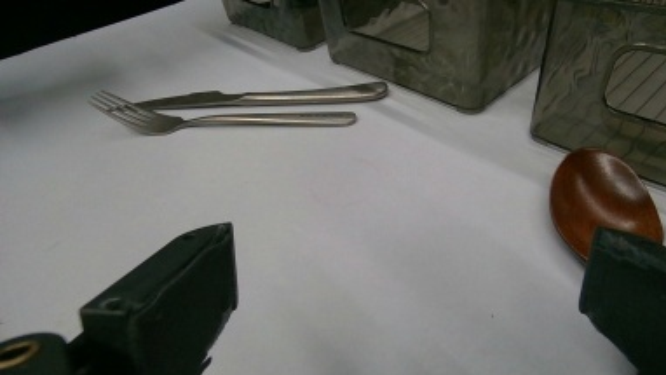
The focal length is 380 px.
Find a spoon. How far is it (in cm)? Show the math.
Position in the image: (598, 194)
Opposite edges: (551, 212), (645, 189)
Size in the image = sqrt((645 - 551)^2 + (212 - 189)^2) = 97 px
Actual size: about 3.9 cm
Distance = focal length * actual size / size in the image = 380 * 3.9 / 97 = 15.3 cm
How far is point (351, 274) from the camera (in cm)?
16.9
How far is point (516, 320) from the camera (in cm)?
14.3
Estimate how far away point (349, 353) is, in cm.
14.4
